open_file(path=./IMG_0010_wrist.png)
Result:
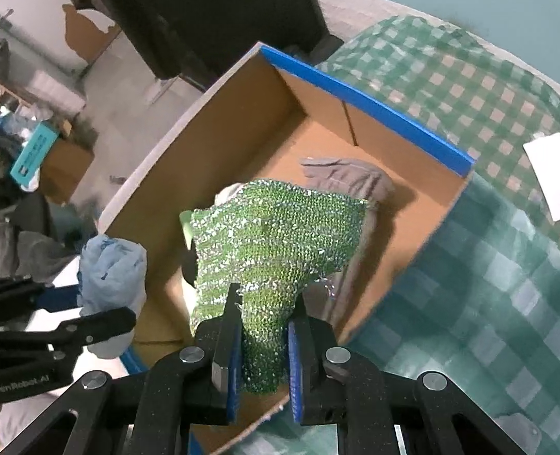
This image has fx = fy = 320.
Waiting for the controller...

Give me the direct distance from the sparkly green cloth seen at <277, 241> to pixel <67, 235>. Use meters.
roughly 1.701 m
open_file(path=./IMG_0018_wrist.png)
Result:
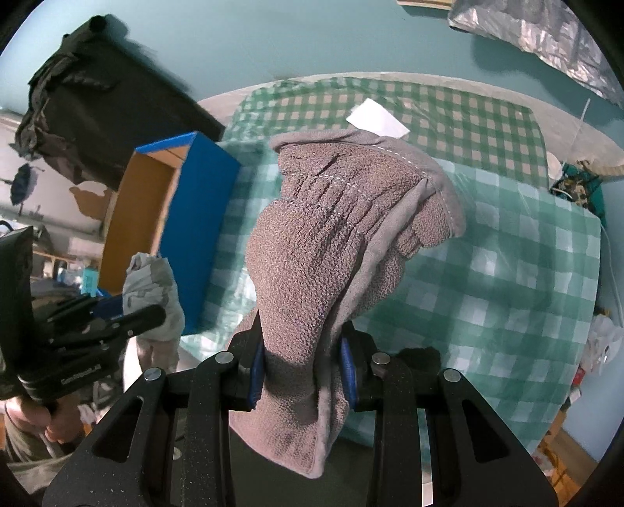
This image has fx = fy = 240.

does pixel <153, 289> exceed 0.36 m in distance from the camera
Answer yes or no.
no
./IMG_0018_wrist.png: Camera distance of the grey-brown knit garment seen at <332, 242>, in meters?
roughly 0.088 m
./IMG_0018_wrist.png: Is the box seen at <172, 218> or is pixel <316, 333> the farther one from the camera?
the box seen at <172, 218>
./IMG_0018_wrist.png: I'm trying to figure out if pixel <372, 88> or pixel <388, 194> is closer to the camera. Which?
pixel <388, 194>
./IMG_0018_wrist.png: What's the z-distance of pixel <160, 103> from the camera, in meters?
roughly 0.801 m
